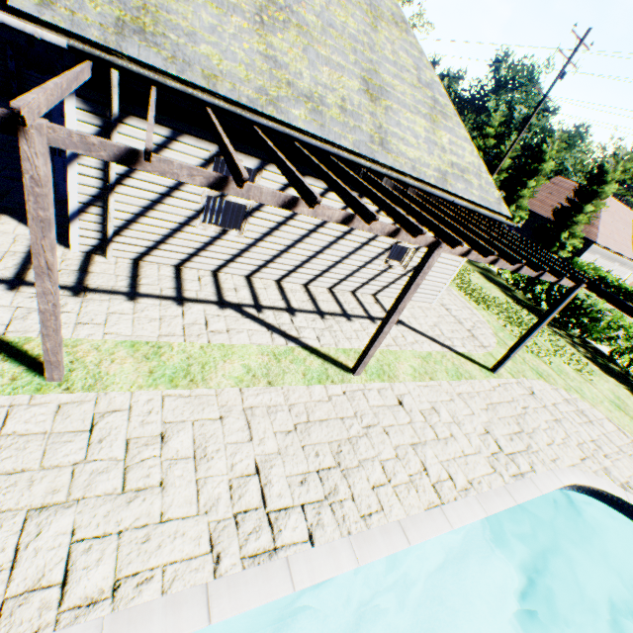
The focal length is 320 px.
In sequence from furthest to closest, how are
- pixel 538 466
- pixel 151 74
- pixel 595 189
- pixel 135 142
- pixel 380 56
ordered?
pixel 595 189 → pixel 380 56 → pixel 538 466 → pixel 135 142 → pixel 151 74

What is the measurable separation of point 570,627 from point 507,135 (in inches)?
1882

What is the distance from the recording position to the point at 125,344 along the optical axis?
487 centimetres

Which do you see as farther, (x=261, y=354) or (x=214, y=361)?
(x=261, y=354)

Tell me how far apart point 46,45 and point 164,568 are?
22.5 ft

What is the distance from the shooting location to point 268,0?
6.01 meters

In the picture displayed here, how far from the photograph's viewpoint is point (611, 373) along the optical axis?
41.6 ft

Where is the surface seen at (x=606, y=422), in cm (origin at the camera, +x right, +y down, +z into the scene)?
(830, 304, 905)

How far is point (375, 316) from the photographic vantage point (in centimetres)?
876

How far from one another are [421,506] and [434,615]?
342 cm

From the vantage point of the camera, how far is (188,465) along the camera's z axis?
3.84m

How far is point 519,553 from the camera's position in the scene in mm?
8133

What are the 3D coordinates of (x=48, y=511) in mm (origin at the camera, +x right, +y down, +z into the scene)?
(-2564, 1872, 3033)

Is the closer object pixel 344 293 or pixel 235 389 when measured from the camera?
pixel 235 389

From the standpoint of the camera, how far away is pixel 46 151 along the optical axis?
2.59 m

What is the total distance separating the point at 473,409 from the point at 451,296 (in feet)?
21.4

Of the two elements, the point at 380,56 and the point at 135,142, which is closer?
the point at 135,142

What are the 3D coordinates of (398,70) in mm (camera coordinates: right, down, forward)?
(1999, -6021, 7754)

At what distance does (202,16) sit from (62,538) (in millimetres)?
7355

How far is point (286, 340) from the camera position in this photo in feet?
21.1

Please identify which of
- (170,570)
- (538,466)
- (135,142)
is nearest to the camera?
(170,570)

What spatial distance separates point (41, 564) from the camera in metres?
2.75

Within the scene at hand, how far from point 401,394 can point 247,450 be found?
347cm
